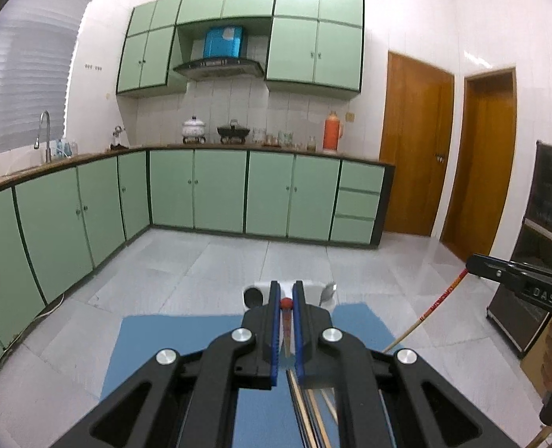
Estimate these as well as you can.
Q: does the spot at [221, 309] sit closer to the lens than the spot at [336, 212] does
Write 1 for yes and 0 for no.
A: 1
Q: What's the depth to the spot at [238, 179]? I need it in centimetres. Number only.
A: 190
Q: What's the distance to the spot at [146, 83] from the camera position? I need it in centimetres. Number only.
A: 172
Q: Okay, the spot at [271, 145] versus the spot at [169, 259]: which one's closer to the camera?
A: spot at [169, 259]
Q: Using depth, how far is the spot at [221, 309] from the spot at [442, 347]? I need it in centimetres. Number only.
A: 120
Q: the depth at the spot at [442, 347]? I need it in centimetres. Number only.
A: 92
